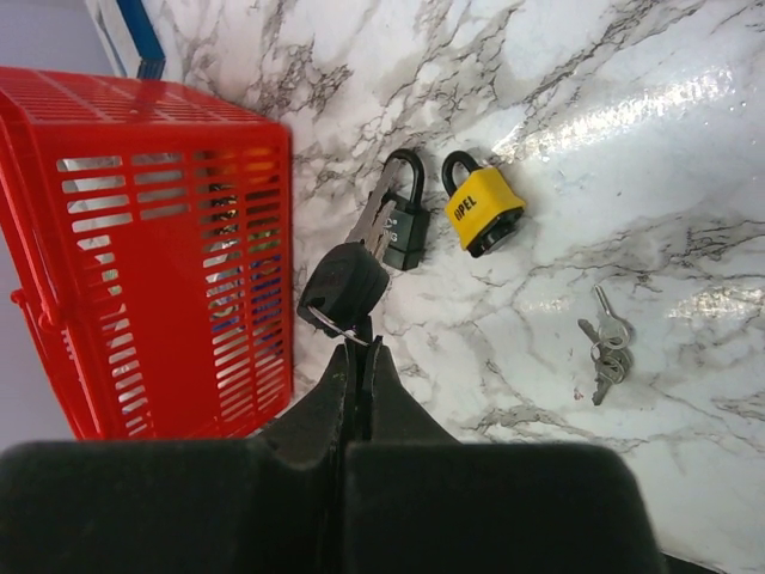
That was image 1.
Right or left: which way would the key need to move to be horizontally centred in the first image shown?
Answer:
left
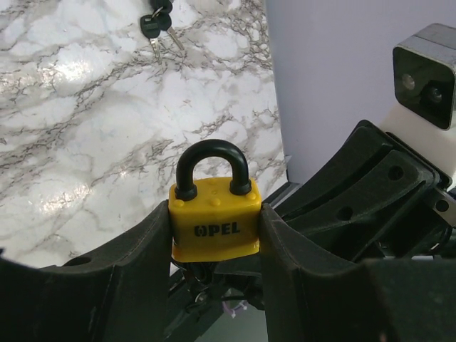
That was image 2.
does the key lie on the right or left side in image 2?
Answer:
left
